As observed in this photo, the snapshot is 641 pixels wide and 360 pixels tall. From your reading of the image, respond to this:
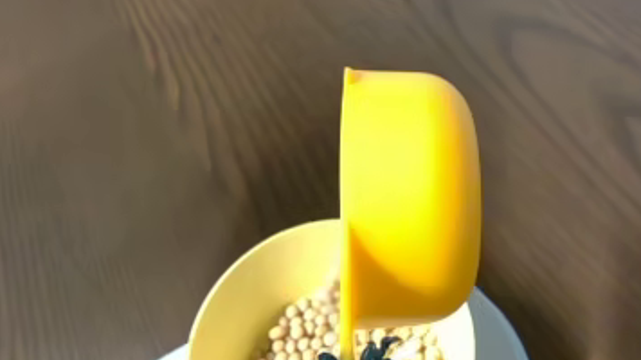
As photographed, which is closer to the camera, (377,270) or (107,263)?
(377,270)

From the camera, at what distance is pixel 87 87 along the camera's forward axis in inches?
20.27

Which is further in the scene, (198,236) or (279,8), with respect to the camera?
(279,8)

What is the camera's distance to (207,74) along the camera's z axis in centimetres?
49.0

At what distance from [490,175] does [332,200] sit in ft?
0.336

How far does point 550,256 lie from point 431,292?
0.817ft

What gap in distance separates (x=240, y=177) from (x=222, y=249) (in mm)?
58

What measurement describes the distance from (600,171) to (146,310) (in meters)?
0.291

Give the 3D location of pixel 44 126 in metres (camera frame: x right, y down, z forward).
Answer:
(-0.231, -0.044, 0.494)

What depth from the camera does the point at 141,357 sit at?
1.121 ft

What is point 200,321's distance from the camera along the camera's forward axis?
0.253m

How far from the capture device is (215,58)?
1.646ft

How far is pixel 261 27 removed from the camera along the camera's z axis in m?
0.515

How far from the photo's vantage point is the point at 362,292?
3.99 inches

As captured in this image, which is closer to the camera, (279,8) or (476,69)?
(476,69)

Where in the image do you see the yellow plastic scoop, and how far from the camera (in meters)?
(413,189), 0.101 meters

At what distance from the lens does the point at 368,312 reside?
0.337 feet

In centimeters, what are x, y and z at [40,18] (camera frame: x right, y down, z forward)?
(-28.4, -16.3, 60.3)
